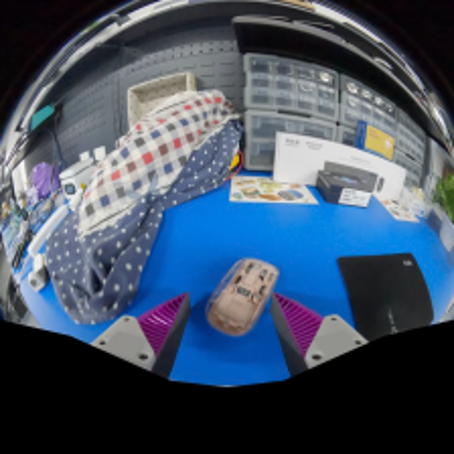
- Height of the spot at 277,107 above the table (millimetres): 218
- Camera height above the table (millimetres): 196
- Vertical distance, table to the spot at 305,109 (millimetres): 227
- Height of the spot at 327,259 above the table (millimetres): 0
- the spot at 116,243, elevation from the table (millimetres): 38
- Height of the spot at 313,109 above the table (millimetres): 232
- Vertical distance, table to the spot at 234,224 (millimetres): 0
